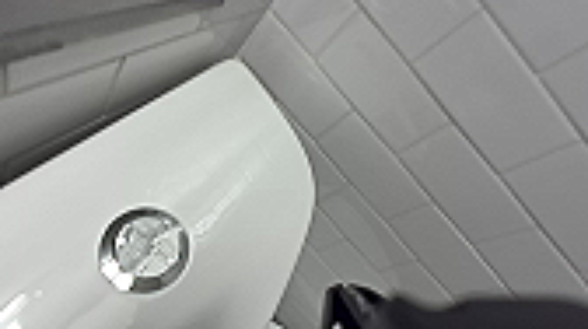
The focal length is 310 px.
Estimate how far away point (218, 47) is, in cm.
38.0
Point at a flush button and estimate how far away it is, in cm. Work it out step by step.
Position in the image: (145, 246)
Opposite edges: (143, 211), (143, 292)
Span in the image = 292 - 211 = 81 px
Actual span ~ 5.8 cm
Depth = focal length * actual span / span in the image = 310 * 5.8 / 81 = 22.2 cm
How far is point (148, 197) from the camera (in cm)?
24.9
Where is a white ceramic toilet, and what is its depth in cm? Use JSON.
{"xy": [155, 222], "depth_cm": 24.3}
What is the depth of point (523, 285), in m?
0.40
